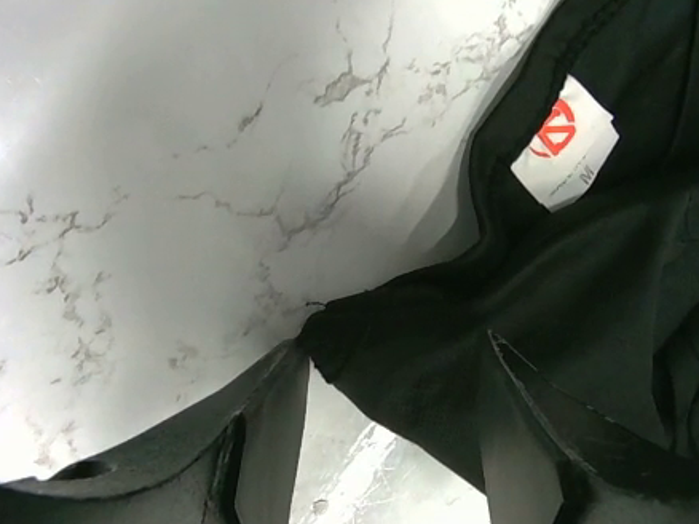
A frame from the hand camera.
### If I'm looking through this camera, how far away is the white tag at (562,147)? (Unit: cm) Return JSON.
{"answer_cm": 15.9}

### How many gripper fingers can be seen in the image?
Two gripper fingers can be seen.

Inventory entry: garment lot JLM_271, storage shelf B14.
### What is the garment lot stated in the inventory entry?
JLM_271

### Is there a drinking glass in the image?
No, there is not.

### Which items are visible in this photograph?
A dark garment with a label, a marbled surface and two gripper fingers are visible.

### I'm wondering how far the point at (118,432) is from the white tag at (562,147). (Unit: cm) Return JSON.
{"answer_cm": 12.7}

